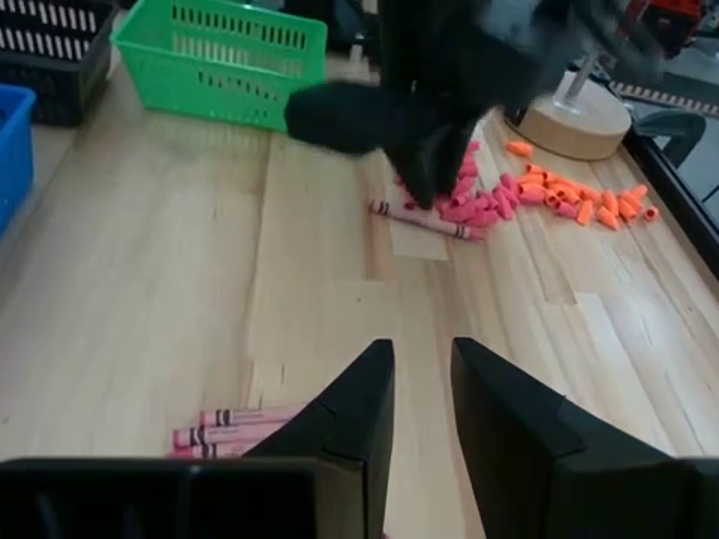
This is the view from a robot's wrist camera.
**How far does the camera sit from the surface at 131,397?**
9.6 in.

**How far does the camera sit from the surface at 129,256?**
11.8 in.

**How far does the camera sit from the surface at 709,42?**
138.3 in.

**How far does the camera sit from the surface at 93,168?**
13.5 in.

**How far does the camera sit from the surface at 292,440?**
2.4 in.

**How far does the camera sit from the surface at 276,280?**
12.2 in.

